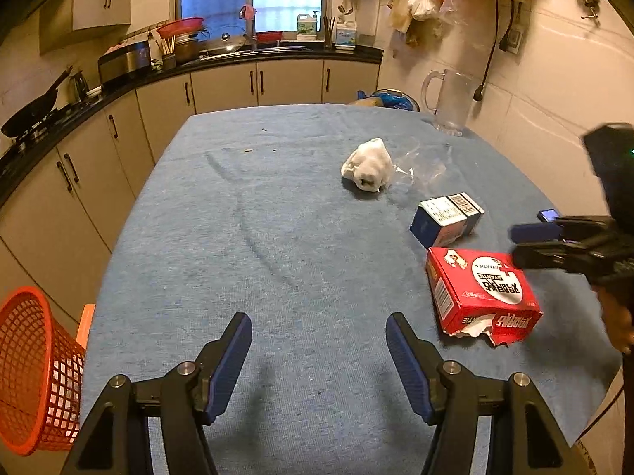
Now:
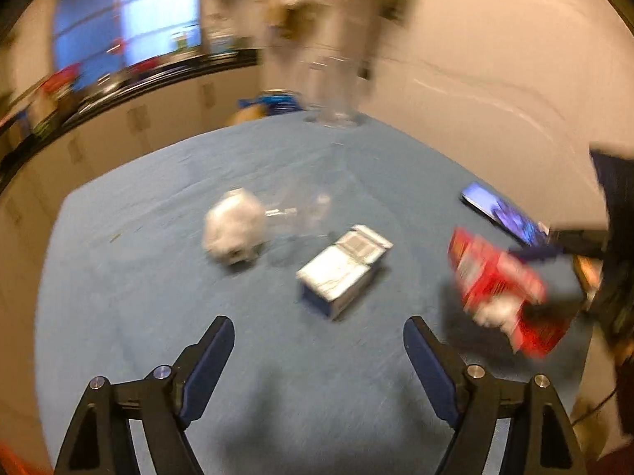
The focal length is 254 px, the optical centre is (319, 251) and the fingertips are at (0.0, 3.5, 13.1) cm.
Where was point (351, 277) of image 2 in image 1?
[456, 218]
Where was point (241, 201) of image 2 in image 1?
[381, 146]
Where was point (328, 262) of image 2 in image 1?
[440, 204]
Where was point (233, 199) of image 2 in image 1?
[374, 143]
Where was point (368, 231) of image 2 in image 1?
[468, 198]
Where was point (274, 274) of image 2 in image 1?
[391, 209]
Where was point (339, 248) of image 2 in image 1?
[448, 200]
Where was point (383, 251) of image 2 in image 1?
[478, 213]
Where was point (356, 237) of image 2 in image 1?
[460, 198]
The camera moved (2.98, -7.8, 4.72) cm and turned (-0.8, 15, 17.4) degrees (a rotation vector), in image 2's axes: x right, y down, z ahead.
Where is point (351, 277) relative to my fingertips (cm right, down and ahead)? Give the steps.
In image 1: (456, 218)
Lens distortion: too large to triangulate
Depth by eye ≈ 18.1 cm
Right of the camera = (x − centre x) × depth ÷ focal length = (351 − 319) × 18.1 ÷ 254 = 2.3 cm
Down from the camera = (y − centre y) × depth ÷ focal length = (277 − 251) × 18.1 ÷ 254 = 1.9 cm
Offset = (right, down, depth) − fingertips = (2.3, 1.9, 18.1) − (0.0, 3.5, 13.1) = (2.3, -1.6, 5.0) cm
Would closing now pinch that exact spot? no
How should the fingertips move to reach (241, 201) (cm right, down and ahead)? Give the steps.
In image 1: (381, 146)
Lens distortion: too large to triangulate
Depth by eye ≈ 20.5 cm
Right of the camera ≈ -6.6 cm
Down from the camera ≈ -4.2 cm
Offset = (right, down, depth) − fingertips = (-6.6, -4.2, 20.5) − (0.0, 3.5, 13.1) = (-6.6, -7.7, 7.4) cm
Would closing now pinch that exact spot? no
